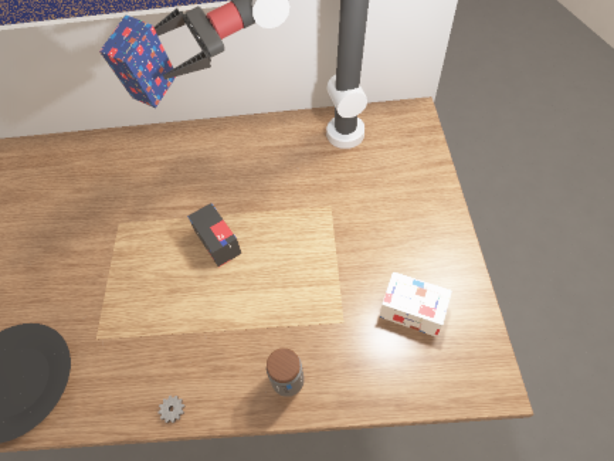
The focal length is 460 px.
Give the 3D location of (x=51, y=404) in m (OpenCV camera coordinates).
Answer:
(-0.522, 0.357, 0.932)

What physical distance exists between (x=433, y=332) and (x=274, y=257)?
15.56 inches

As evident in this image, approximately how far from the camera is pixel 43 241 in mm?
1173

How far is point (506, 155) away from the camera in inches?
96.57

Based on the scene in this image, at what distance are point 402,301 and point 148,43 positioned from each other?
2.362 feet

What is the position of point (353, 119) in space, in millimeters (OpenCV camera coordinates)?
(125, -293, 1237)

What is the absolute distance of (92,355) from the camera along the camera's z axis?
3.287 feet

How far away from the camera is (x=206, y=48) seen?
0.938 meters

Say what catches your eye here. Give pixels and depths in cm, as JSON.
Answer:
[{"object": "jar", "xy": [285, 372], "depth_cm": 85.4}, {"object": "box", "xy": [416, 304], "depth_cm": 95.8}]

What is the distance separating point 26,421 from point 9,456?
1138 mm

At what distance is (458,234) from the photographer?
1.124 metres

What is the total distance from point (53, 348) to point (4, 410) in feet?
0.482

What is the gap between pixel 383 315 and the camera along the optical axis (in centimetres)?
100.5

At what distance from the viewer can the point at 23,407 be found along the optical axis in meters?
0.943

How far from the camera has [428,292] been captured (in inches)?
38.21
